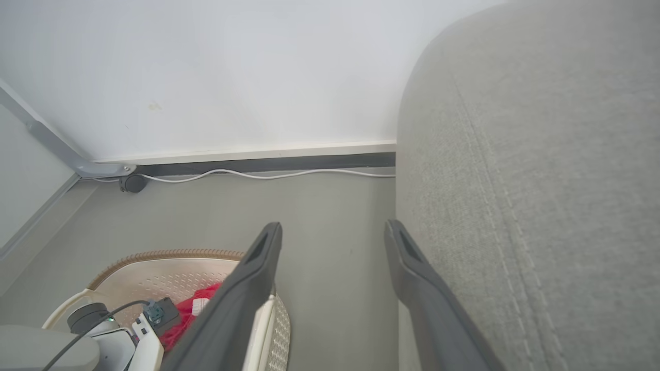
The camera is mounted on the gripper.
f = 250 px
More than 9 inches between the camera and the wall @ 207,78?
Yep

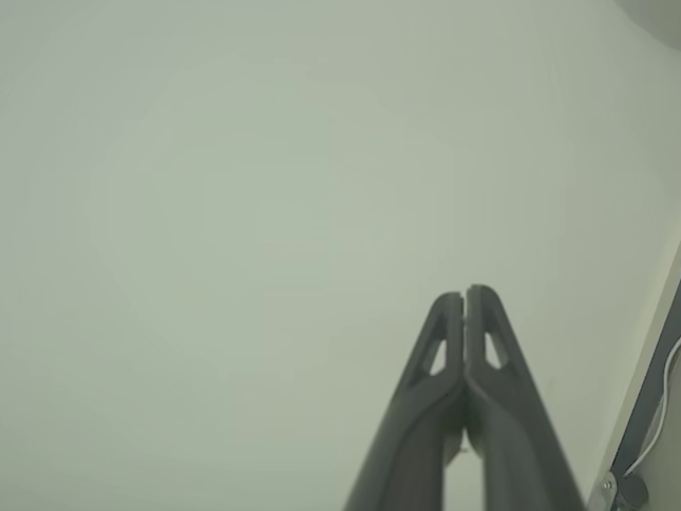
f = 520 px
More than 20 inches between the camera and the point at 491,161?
Yep

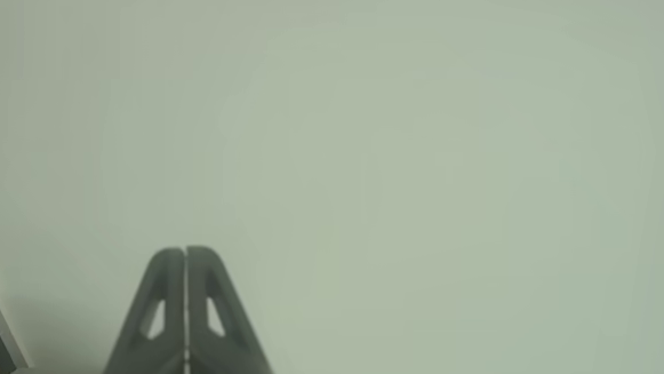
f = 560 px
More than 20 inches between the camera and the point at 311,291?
Yep

